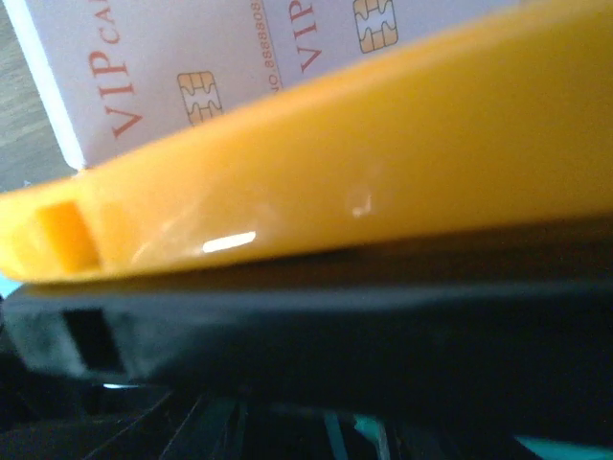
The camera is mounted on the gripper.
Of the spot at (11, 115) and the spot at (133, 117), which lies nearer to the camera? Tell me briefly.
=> The spot at (133, 117).
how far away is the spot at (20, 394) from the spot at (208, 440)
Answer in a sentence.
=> The distance is about 0.10 meters.
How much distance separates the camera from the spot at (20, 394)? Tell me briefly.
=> 0.13 meters from the camera.
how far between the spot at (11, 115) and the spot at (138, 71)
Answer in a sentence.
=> I get 0.14 meters.
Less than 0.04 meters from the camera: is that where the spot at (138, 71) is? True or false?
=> false
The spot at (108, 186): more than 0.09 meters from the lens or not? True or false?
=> false
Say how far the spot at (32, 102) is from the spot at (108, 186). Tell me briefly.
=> Approximately 0.14 meters.
